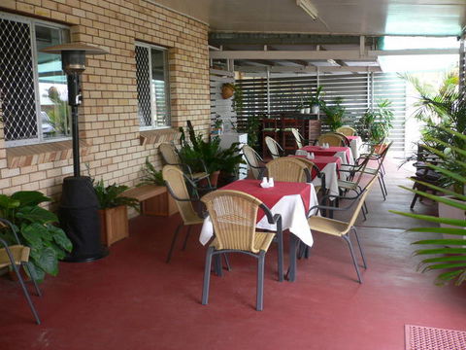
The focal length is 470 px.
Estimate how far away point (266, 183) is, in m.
4.27
